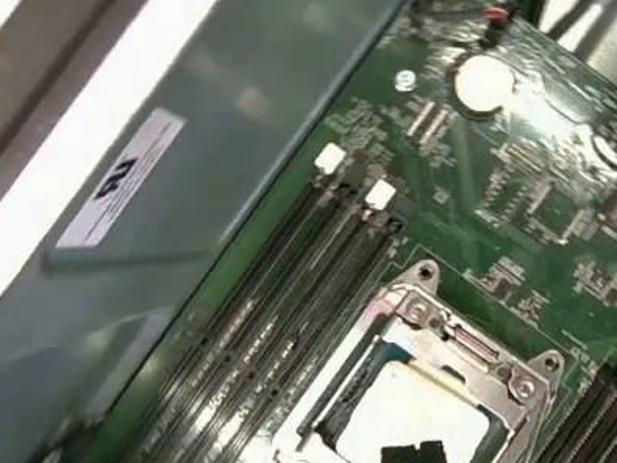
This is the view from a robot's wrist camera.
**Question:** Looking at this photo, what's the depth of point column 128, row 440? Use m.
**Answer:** 0.227 metres

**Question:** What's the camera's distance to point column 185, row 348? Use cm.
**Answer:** 22.6 centimetres

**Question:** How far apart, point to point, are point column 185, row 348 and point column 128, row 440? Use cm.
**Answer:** 3.8 centimetres

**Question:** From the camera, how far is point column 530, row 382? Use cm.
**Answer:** 20.8 centimetres

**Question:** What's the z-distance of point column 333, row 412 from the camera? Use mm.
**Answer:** 218 millimetres

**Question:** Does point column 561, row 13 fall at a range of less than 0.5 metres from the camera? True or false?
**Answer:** true

